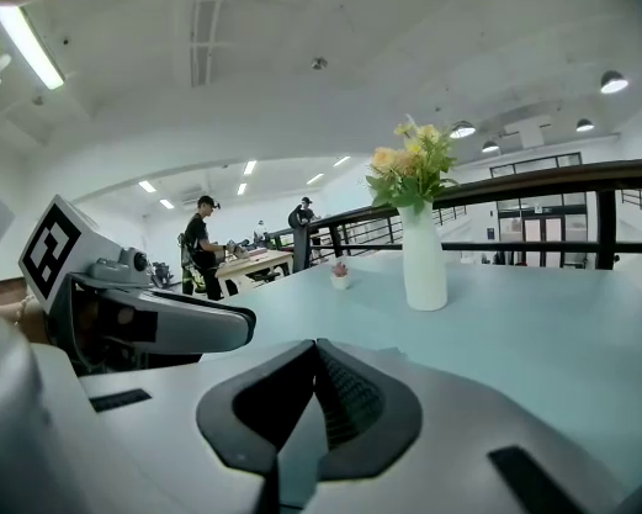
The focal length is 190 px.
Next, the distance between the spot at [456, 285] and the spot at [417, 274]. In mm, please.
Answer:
170 millimetres
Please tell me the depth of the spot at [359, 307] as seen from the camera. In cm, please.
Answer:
46.9 centimetres
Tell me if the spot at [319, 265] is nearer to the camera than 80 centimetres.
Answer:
nope
